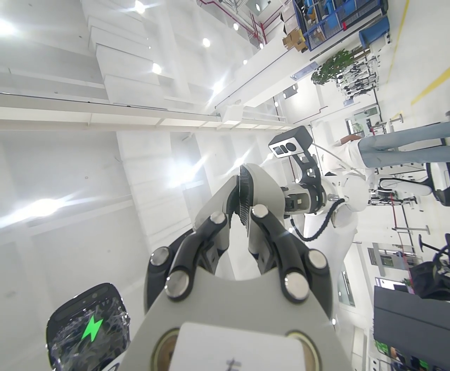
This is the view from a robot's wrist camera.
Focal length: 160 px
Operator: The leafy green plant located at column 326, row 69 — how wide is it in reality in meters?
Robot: around 0.58 m
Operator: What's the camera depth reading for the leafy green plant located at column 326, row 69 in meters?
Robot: around 4.67 m
